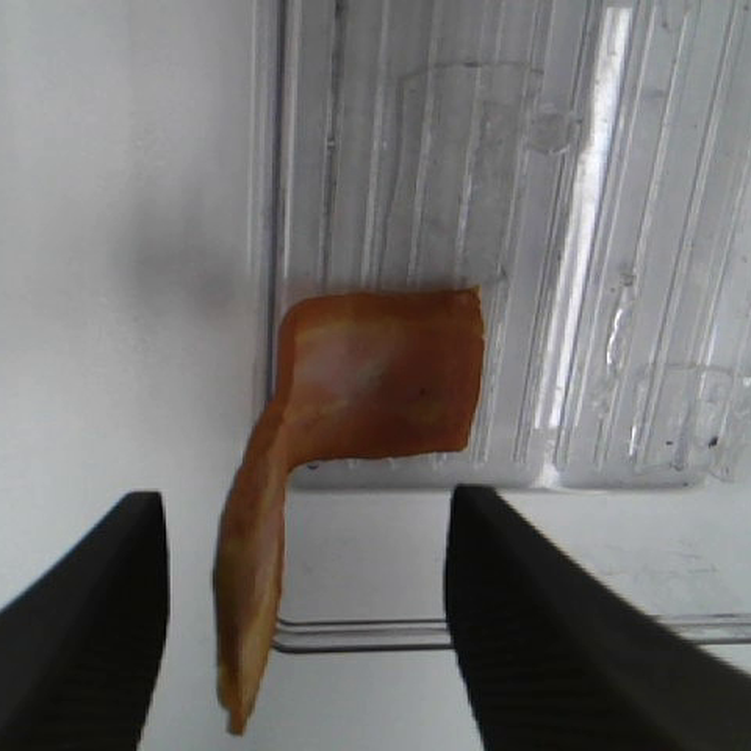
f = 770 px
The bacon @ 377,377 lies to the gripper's right.
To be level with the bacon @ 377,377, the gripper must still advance 2.8 in.
